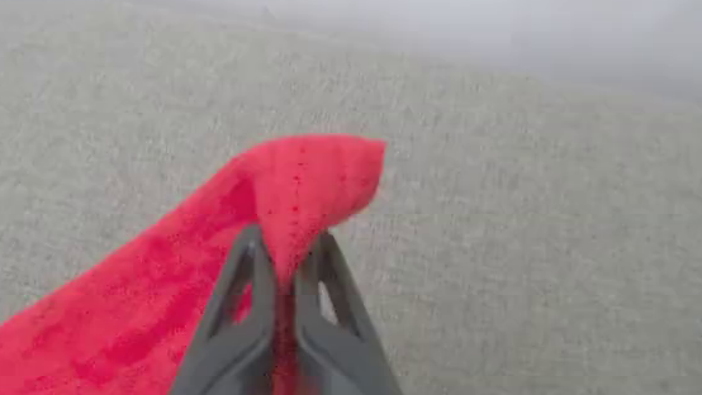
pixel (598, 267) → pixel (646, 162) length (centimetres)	6.0
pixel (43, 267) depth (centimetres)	21.9
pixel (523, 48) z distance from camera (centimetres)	42.3
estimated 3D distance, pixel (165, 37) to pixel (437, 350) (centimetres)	18.9
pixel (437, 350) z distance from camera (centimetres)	21.7
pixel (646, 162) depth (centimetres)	27.1
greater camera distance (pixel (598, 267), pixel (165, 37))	pixel (165, 37)
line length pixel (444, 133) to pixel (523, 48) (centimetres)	18.6
